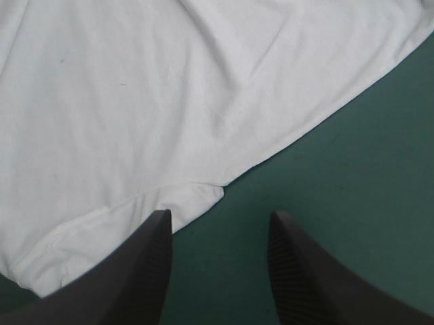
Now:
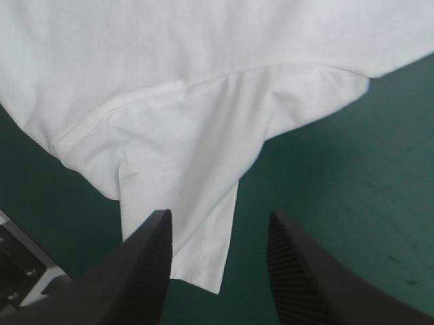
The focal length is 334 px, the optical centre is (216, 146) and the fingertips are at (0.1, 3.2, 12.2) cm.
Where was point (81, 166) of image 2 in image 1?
[32, 283]
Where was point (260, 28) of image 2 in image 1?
[153, 165]
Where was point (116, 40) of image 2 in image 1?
[60, 183]
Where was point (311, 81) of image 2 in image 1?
[186, 194]
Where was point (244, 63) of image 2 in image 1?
[146, 188]
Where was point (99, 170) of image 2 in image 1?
[46, 284]
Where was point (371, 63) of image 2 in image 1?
[219, 178]
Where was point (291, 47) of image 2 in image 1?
[173, 174]
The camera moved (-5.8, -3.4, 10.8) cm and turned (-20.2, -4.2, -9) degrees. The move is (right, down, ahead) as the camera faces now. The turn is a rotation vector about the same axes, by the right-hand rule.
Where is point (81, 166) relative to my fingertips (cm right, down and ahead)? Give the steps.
Same point in image 1: (32, 283)
Lens distortion: small, but the shift is too small to rely on once the turn is undone
Estimated depth ≈ 24.8 cm
Right of the camera = (x − centre x) × depth ÷ focal length = (81 − 216) × 24.8 ÷ 334 = -10.0 cm
Down from the camera = (y − centre y) × depth ÷ focal length = (166 − 146) × 24.8 ÷ 334 = 1.5 cm
Offset = (right, down, depth) − fingertips = (-10.0, 1.5, 24.8) − (0.1, 3.2, 12.2) = (-10.1, -1.7, 12.6) cm
Between the fingers? no
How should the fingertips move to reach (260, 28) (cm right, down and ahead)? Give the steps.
Same point in image 1: (153, 165)
Lens distortion: small
Corrected for the turn = (153, 165) rotated by (20.2, 4.2, 9) degrees = (183, 36)
Shift in x = 183 − 260 = -77 px
Pixels from centre = 183 − 216 = -33 px
Depth = (focal length × move right − pixels from centre × move ahead) ÷ shift = (334 × (-5.8) − (-33) × 10.8) ÷ (-77) = (-1937.2 − (-356.4)) ÷ (-77) = -1580.8 ÷ (-77) = 20.5 cm
Right of the camera = (x − centre x) × depth ÷ focal length = (260 − 216) × 20.5 ÷ 334 = 2.7 cm
Down from the camera = (y − centre y) × depth ÷ focal length = (28 − 146) × 20.5 ÷ 334 = -7.2 cm
Offset = (right, down, depth) − fingertips = (2.7, -7.2, 20.5) − (0.1, 3.2, 12.2) = (2.6, -10.4, 8.3) cm
Between the fingers? no
